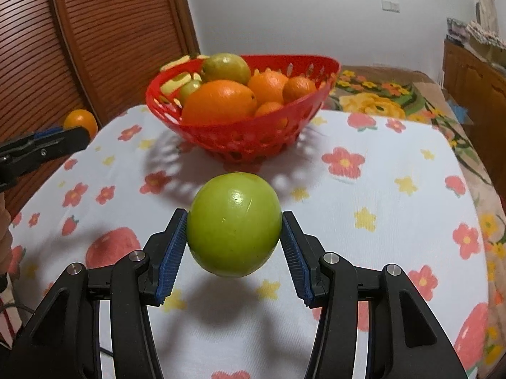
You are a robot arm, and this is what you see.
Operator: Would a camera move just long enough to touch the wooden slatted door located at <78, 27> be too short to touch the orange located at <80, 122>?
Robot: no
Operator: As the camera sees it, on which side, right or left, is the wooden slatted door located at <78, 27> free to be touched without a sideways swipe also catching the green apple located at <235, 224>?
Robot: left
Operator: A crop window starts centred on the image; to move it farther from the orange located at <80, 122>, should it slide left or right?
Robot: right
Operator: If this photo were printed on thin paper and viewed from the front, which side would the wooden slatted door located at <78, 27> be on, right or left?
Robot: left
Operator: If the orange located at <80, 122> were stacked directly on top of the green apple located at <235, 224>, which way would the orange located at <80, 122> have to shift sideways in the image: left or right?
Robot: right
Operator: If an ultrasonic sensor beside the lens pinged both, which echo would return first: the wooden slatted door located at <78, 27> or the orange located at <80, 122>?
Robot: the orange
